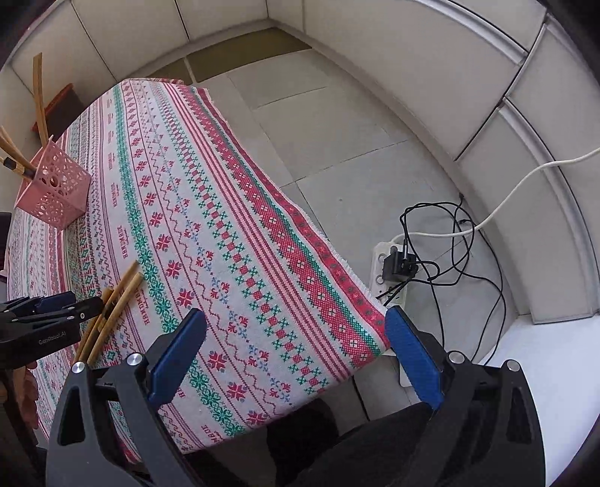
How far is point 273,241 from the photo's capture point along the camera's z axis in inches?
7.26

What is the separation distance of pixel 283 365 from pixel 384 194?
441 mm

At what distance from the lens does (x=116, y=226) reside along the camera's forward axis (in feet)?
0.651

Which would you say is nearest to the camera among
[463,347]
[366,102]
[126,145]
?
[126,145]

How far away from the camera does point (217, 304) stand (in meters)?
0.171

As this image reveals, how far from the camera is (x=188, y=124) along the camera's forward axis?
23.3 cm

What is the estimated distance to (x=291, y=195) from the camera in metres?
0.491

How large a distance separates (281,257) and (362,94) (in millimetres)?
672

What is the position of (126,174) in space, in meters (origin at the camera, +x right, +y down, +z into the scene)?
(-0.210, -0.091, 0.218)

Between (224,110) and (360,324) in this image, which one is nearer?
(360,324)

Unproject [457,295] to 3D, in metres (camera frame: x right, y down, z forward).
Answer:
(0.352, 0.103, 0.407)

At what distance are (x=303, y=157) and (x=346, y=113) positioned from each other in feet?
0.687

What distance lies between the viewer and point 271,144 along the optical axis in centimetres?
53.7

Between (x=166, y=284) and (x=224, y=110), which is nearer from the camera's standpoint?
(x=166, y=284)

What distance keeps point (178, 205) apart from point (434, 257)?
1.552ft

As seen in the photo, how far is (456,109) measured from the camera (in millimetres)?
320

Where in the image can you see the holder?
(56, 191)

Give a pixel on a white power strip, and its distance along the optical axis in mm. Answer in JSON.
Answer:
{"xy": [377, 267], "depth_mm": 409}

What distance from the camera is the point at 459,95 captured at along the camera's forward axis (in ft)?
0.950
